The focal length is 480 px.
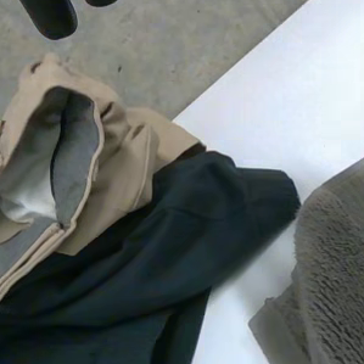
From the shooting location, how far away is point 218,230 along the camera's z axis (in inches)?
12.24

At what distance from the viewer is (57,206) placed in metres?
0.300

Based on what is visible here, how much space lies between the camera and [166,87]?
0.661 m

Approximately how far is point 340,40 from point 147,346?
1.144ft

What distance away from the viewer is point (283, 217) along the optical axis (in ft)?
1.021

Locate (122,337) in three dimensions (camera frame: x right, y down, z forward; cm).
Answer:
(-3.4, 9.0, 29.3)

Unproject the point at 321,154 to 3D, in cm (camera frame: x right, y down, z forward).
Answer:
(10.3, -2.1, 34.4)

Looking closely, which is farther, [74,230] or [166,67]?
[166,67]

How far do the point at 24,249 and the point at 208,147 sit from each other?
0.266 metres

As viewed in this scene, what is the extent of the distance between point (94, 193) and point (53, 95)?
0.212 feet

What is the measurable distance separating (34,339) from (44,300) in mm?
31

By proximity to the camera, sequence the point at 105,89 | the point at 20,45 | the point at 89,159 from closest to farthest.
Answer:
the point at 89,159, the point at 105,89, the point at 20,45

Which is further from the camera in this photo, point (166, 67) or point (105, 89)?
point (166, 67)

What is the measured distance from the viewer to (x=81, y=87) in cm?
27.9

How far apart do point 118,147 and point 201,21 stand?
0.372 m

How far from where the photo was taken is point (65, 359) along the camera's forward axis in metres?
0.291

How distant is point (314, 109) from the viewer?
0.399 m

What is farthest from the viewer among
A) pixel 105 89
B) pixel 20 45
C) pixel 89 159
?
pixel 20 45

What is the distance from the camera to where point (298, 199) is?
32.0 centimetres

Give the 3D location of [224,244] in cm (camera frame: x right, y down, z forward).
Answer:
(2.8, 3.9, 30.7)

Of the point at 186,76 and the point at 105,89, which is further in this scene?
the point at 186,76

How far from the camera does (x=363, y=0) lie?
1.636ft

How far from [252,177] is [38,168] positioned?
0.139m
